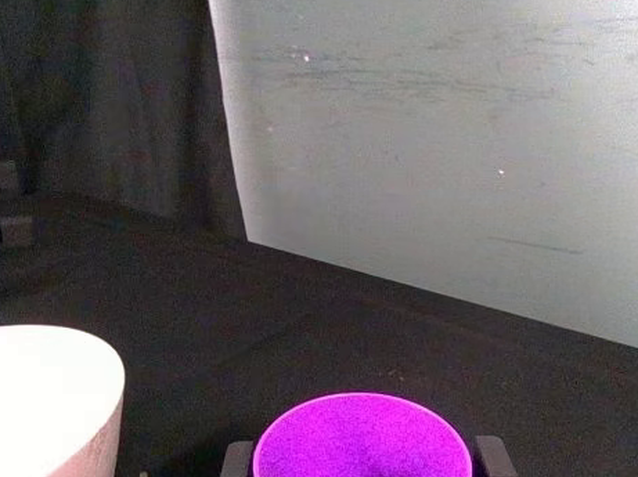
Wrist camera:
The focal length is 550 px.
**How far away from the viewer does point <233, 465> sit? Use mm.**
146 mm

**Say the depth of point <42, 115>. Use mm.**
825 mm

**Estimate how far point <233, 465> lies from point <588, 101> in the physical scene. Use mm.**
599 mm

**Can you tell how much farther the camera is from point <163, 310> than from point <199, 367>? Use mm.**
81 mm

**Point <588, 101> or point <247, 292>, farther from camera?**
point <588, 101>

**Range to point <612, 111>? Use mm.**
590 mm

